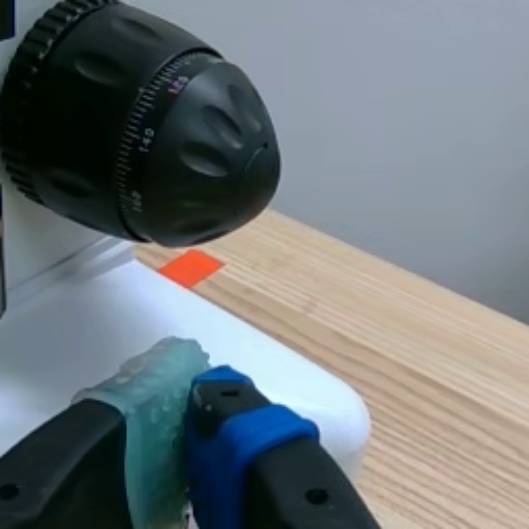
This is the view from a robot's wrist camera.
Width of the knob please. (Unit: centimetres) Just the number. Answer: 7.0
